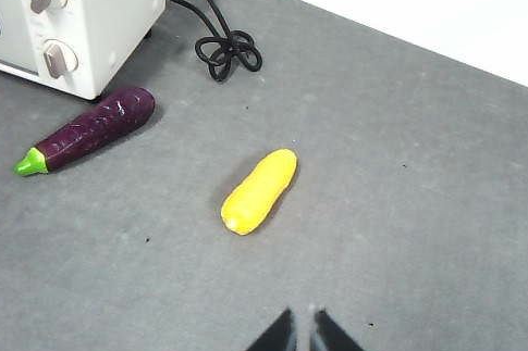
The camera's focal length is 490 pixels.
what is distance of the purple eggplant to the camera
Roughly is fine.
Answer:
520 mm
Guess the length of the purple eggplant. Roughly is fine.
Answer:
166 mm
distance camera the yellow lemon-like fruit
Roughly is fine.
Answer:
521 mm
